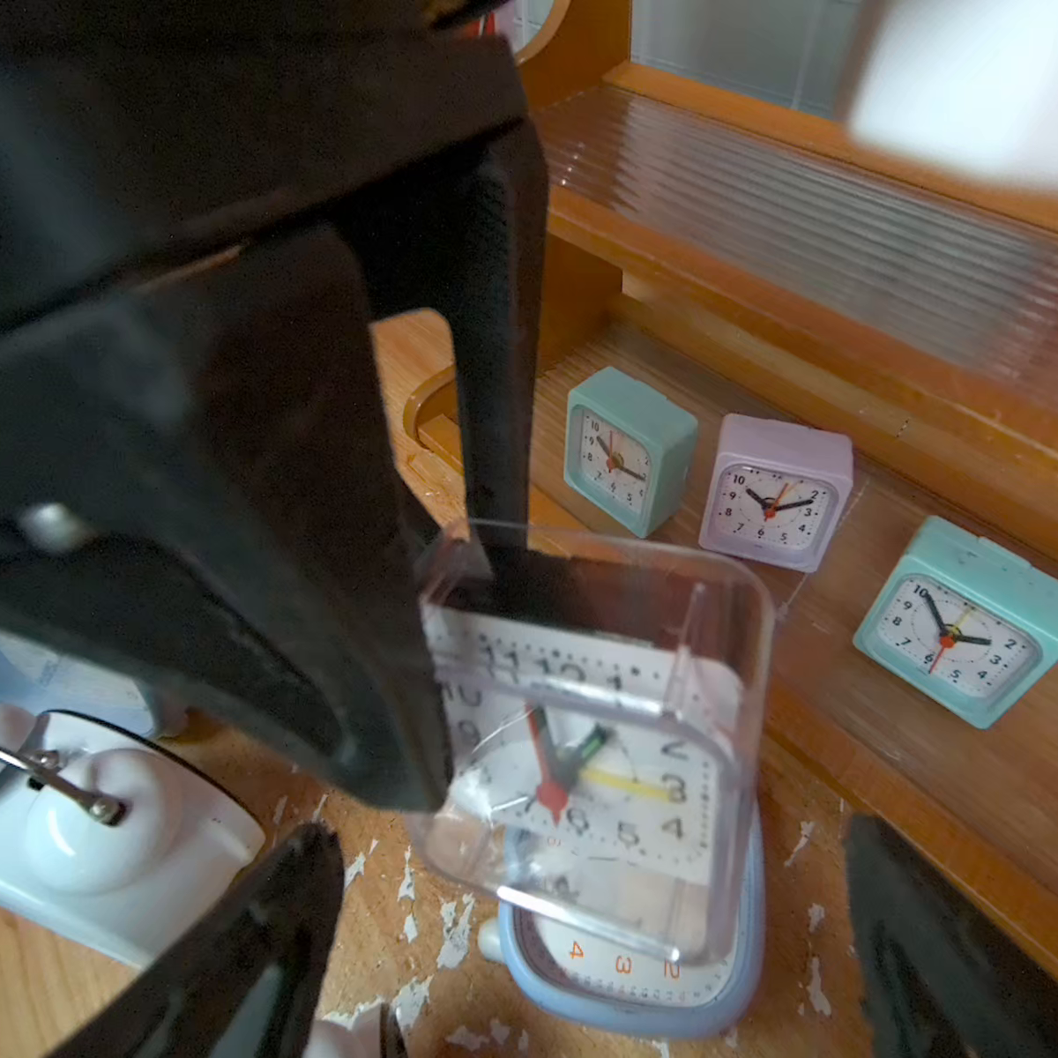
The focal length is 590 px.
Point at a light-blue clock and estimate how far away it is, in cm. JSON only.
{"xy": [967, 626], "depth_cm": 23.2}
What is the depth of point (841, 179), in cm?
25.8
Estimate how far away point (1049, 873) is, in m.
0.236
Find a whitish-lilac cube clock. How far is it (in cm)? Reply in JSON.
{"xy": [785, 465], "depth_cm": 26.5}
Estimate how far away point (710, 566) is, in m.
0.089
